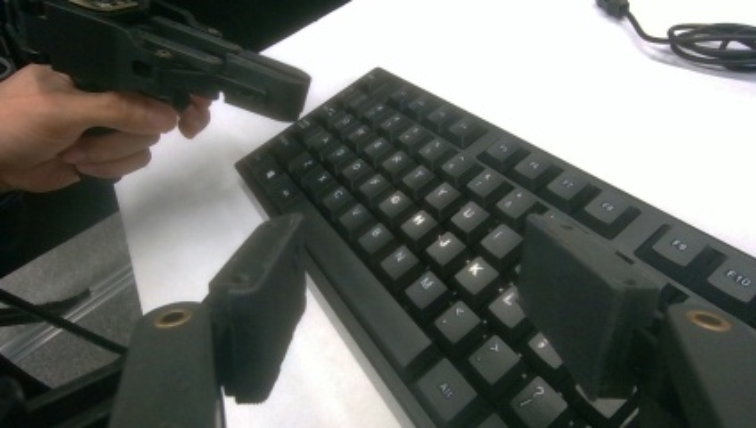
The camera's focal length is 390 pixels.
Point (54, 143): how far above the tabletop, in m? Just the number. 0.078
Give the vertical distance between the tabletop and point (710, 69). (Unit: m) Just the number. 0.000
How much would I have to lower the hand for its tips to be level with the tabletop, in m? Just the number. 0.074
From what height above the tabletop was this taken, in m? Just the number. 0.163
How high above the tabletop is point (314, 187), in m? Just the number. 0.019
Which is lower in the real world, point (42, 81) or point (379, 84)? point (379, 84)
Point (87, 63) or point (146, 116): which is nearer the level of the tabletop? point (146, 116)
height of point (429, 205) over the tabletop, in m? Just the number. 0.021
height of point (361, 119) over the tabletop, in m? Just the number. 0.019
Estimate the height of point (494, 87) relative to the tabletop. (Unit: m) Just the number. 0.000
